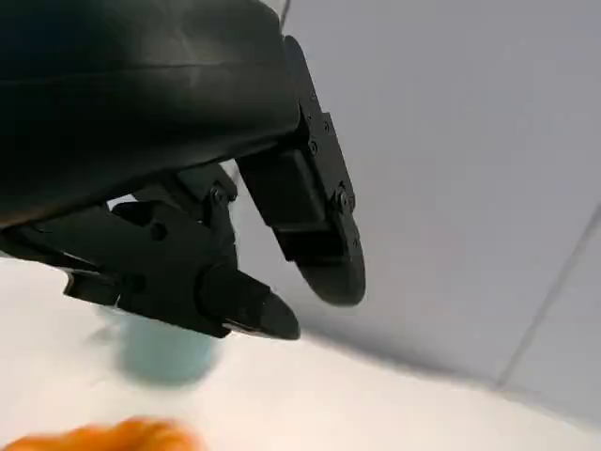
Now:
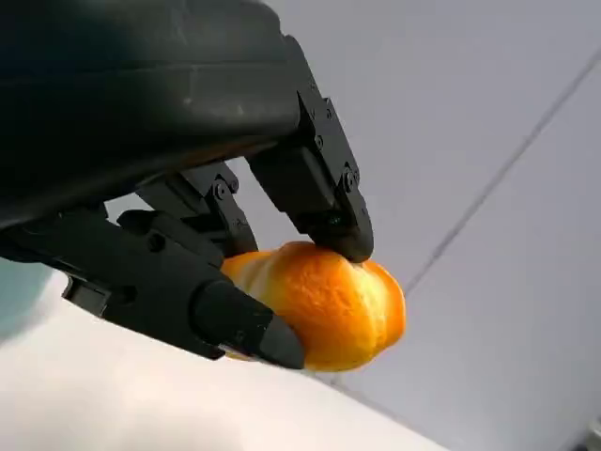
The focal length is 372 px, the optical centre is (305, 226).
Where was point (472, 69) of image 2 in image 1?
[570, 20]
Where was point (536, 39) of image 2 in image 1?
out of view
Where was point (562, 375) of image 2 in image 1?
out of view
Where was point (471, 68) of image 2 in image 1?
[569, 19]
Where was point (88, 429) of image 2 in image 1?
out of view
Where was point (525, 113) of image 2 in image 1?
out of view
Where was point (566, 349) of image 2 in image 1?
out of view
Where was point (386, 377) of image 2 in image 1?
[541, 375]
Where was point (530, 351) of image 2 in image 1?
out of view
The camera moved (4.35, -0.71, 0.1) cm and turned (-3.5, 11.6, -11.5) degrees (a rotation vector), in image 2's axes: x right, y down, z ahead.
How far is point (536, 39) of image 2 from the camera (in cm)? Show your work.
In image 1: out of view, so can't triangulate
Depth ≈ 39.4 cm
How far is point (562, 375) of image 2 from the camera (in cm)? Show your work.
In image 1: out of view, so can't triangulate
Depth ≈ 49.3 cm
